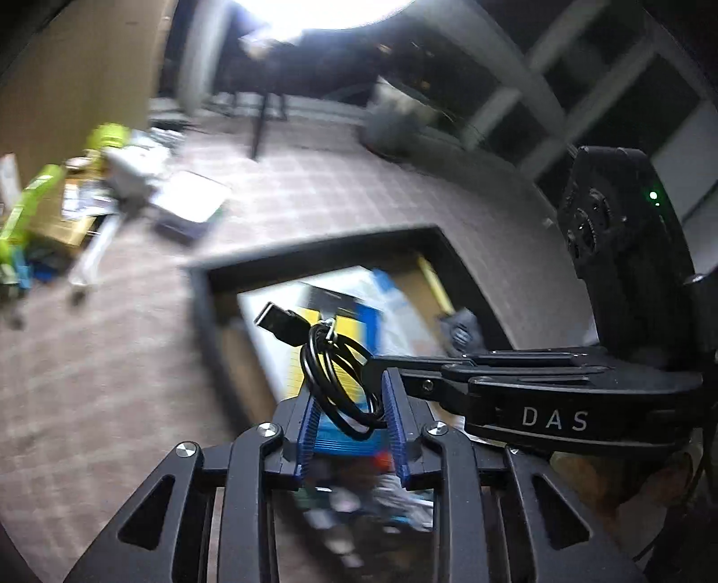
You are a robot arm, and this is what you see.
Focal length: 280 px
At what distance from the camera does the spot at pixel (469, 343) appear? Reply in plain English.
From the lens, the spot at pixel (469, 343) is about 0.319 m away.
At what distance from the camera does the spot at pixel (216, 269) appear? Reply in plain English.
From the lens, the spot at pixel (216, 269) is about 0.206 m away.
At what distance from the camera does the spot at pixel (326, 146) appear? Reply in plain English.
From the lens, the spot at pixel (326, 146) is about 0.418 m away.
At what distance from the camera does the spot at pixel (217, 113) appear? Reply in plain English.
From the lens, the spot at pixel (217, 113) is about 0.350 m away.
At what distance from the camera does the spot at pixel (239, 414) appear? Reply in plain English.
From the lens, the spot at pixel (239, 414) is about 0.161 m away.
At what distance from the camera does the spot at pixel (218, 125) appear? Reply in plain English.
From the lens, the spot at pixel (218, 125) is about 0.333 m away.
